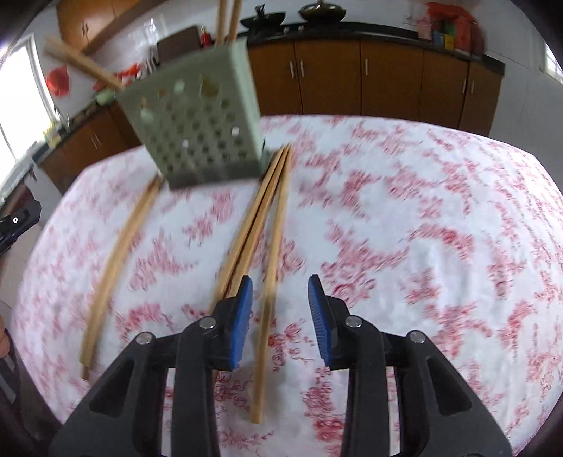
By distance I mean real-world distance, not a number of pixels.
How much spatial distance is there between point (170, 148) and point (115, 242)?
0.418 ft

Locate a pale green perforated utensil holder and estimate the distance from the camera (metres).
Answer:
(197, 123), 0.170 metres

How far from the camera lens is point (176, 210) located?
0.692ft

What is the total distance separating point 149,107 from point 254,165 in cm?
12.3

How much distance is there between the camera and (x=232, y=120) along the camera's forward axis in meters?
0.170

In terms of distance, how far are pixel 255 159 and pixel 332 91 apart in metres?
1.180

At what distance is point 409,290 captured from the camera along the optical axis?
0.126 meters

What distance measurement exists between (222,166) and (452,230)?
0.755ft

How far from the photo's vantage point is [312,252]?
15.7 cm

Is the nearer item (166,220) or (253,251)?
(253,251)

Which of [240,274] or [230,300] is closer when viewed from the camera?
[230,300]

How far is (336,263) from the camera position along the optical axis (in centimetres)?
14.9

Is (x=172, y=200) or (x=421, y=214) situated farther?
(x=172, y=200)

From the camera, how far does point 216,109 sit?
6.27 inches

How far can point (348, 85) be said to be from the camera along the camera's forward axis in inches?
39.91

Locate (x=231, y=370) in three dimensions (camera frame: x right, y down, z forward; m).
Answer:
(-0.018, 0.051, 0.064)

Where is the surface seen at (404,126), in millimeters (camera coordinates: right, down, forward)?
(189, -158, 264)

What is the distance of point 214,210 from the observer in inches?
7.89
